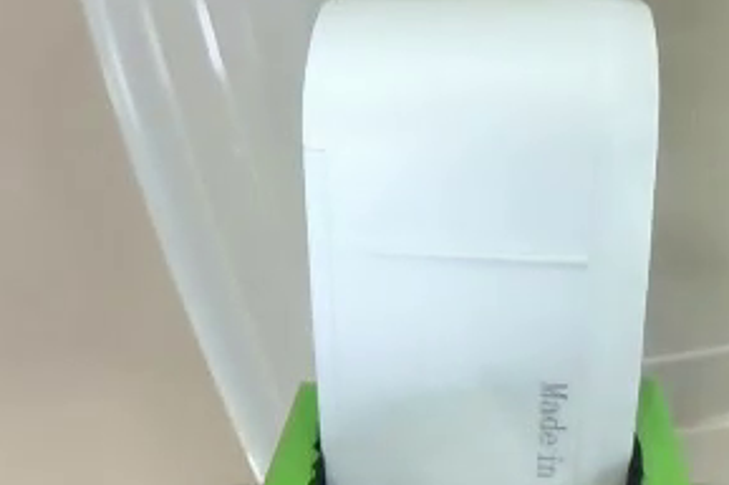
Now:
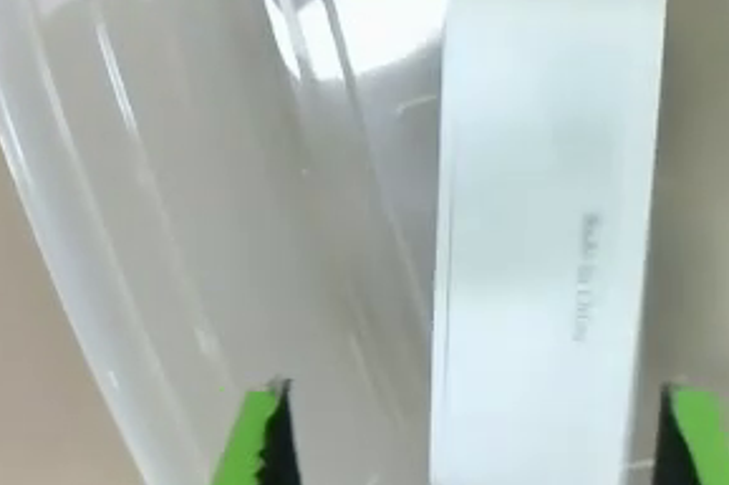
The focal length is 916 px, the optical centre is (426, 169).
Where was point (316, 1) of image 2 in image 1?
out of view
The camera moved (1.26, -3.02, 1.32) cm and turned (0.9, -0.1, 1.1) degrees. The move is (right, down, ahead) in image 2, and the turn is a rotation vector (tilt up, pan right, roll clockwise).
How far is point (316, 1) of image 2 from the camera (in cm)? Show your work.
Same point in image 1: out of view, so can't triangulate
Depth ≈ 27.4 cm
